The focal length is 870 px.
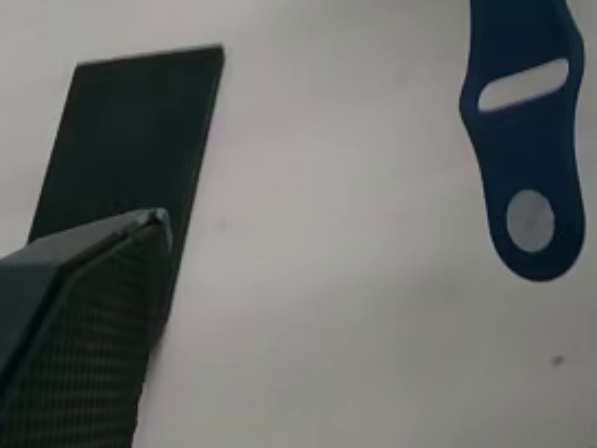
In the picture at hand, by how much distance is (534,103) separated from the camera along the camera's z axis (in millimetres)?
149

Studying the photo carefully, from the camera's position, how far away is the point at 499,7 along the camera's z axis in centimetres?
15.2

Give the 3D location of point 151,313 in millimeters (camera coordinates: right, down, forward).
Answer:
(-16, 10, 99)

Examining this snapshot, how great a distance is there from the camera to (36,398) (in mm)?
69

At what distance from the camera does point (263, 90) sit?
0.919ft

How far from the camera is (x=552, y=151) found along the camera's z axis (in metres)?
0.15

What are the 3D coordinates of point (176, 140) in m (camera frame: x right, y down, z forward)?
(-0.039, -0.027, 0.281)

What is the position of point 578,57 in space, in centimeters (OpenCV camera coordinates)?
(4.9, -2.9, 14.5)

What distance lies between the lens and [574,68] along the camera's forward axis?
145 millimetres

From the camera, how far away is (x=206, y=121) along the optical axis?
28.1cm

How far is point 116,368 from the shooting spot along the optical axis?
0.286 feet

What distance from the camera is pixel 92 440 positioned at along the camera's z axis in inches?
3.16
